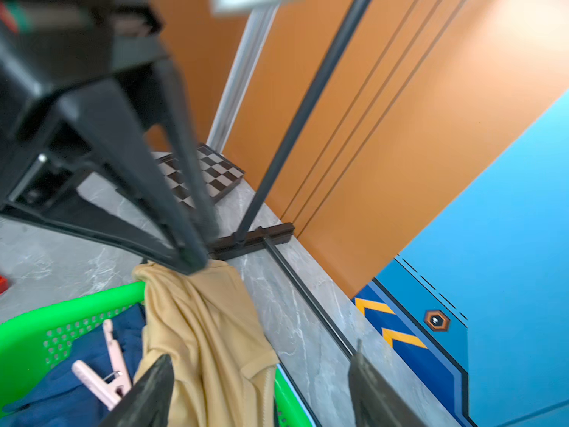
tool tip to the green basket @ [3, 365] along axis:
3.0in
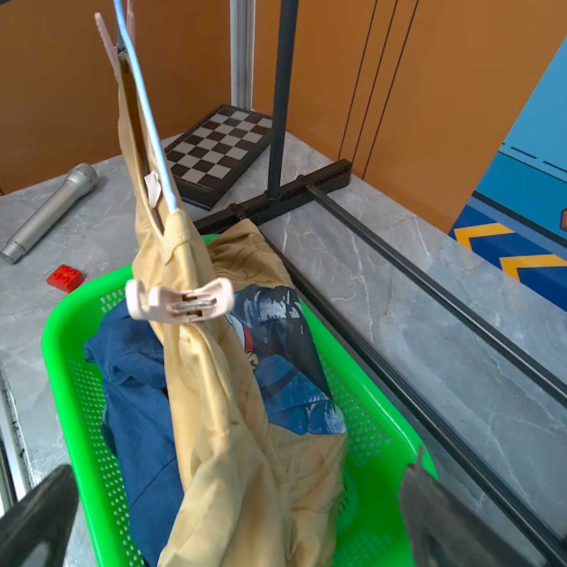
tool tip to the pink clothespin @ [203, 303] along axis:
2.7in
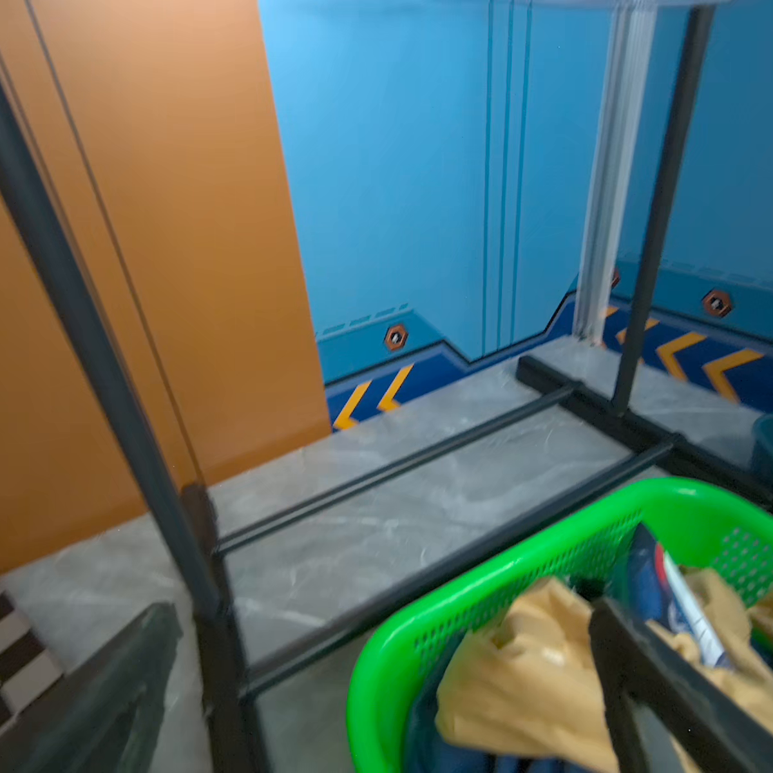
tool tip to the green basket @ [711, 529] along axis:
9.1in
